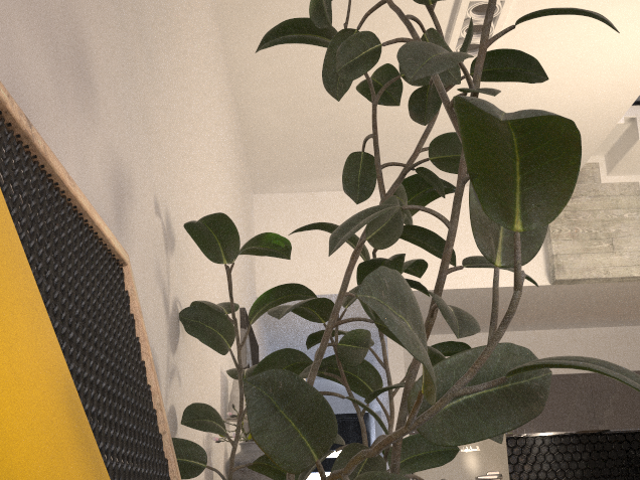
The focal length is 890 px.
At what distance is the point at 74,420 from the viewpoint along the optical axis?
0.86 meters

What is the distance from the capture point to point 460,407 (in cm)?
111

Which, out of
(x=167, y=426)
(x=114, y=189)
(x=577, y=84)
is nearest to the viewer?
(x=167, y=426)

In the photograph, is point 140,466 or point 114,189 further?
point 114,189

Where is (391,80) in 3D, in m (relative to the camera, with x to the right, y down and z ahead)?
(0.16, -0.36, 2.01)

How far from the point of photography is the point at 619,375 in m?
0.94

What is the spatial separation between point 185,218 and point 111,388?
5.83 feet

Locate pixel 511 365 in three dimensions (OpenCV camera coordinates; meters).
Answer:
(0.25, 0.16, 1.13)

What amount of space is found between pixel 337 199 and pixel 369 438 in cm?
495

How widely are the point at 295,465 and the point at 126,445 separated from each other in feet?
0.73

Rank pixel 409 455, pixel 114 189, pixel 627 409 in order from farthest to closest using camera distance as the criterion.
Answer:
pixel 627 409
pixel 409 455
pixel 114 189

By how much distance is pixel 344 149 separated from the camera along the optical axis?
20.3 ft

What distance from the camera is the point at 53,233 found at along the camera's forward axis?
1045mm

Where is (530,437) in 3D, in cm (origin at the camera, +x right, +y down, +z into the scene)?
(199, 186, 826)

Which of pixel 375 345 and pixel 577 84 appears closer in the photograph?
pixel 577 84

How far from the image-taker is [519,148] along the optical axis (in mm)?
937

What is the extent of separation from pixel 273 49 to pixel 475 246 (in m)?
2.70

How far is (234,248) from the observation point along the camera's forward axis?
99.0 inches

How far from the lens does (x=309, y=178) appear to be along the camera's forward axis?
6.69 m

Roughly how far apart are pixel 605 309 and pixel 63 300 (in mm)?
7342

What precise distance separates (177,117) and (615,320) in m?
6.46

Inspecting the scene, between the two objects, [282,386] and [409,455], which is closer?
[282,386]

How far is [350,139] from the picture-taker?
603cm
